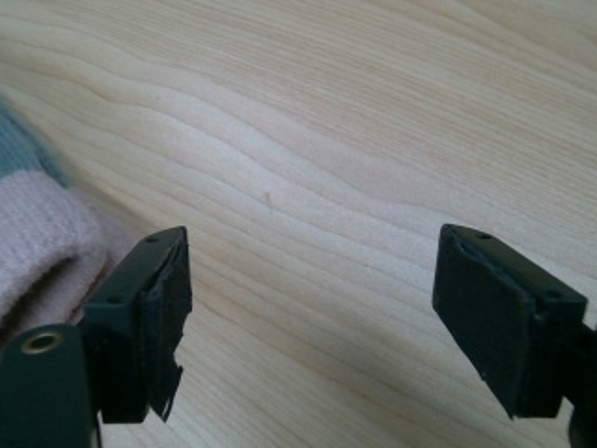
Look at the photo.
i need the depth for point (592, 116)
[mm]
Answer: about 163 mm
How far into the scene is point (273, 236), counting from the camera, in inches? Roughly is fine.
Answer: about 6 in
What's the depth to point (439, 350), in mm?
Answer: about 133 mm
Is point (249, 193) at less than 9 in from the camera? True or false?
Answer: true
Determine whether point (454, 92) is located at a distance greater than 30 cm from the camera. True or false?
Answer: false
